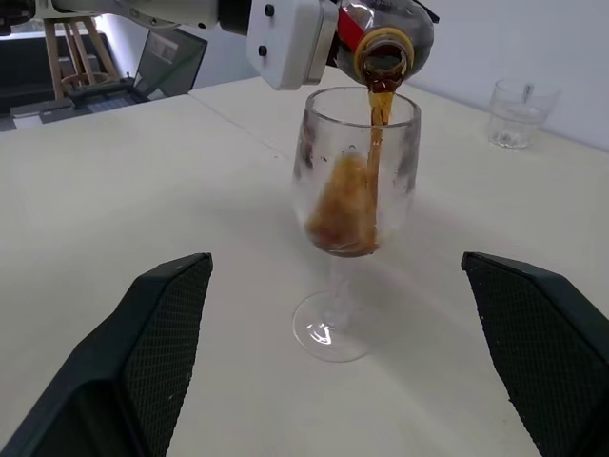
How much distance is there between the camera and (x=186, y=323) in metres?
0.082

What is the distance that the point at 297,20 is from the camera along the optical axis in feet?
0.570

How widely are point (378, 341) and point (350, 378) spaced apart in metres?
0.038

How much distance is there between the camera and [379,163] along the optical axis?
0.615 ft

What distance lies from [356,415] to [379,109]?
189mm

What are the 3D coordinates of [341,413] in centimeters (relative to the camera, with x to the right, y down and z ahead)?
(2.8, 12.0, 24.1)

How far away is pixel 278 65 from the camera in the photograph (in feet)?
0.625

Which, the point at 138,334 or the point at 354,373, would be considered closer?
the point at 138,334

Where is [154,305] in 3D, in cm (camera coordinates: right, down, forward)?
(-2.6, 1.4, 6.8)

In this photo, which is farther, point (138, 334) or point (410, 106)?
point (410, 106)

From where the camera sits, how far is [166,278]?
7.6cm

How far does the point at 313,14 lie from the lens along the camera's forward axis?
0.174m

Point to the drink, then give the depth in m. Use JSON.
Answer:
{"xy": [376, 133], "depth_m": 0.177}

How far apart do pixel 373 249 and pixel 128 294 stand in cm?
16.9

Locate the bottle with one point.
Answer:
[386, 29]

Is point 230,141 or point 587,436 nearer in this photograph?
point 587,436

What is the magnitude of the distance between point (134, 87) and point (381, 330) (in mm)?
990

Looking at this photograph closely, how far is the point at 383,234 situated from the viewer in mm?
218

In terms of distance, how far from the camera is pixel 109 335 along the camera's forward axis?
6.2 centimetres
